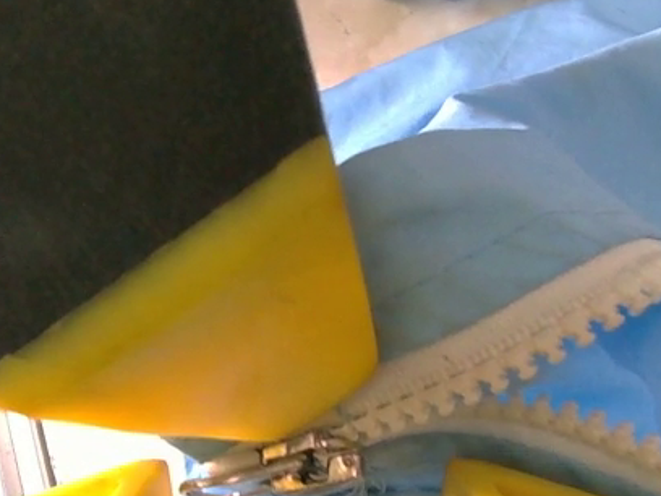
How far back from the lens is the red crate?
no red crate visible

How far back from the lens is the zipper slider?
3.2 in

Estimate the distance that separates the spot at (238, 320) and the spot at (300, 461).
1.4 in

